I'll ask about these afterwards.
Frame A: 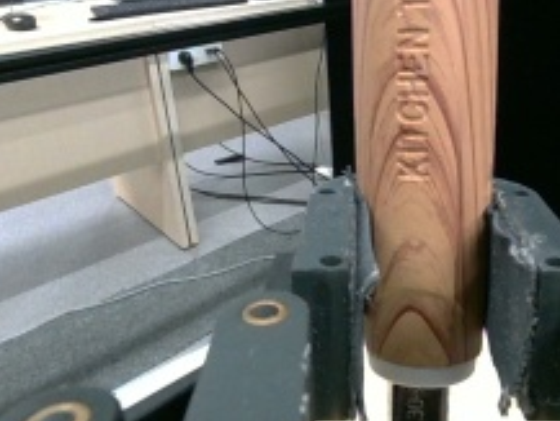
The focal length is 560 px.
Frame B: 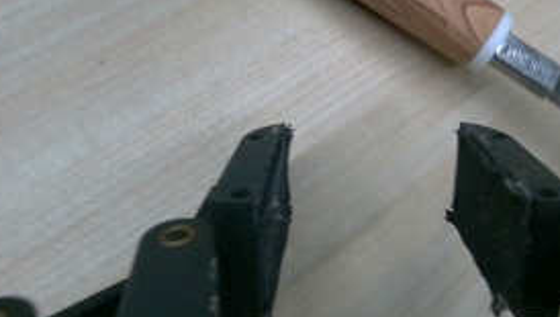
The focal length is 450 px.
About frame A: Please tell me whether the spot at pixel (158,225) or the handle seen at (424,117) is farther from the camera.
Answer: The spot at pixel (158,225)
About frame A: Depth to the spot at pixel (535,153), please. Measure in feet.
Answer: ~3.9 feet
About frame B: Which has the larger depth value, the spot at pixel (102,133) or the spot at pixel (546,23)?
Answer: The spot at pixel (546,23)
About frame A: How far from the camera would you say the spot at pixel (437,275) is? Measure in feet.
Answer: ~0.3 feet
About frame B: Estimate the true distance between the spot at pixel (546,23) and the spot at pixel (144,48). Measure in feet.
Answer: ~0.4 feet
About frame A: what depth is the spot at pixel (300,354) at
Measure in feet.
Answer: ~0.2 feet
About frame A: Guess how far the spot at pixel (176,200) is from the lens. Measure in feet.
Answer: ~6.4 feet
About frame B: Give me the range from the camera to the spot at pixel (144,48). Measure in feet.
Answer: ~0.4 feet
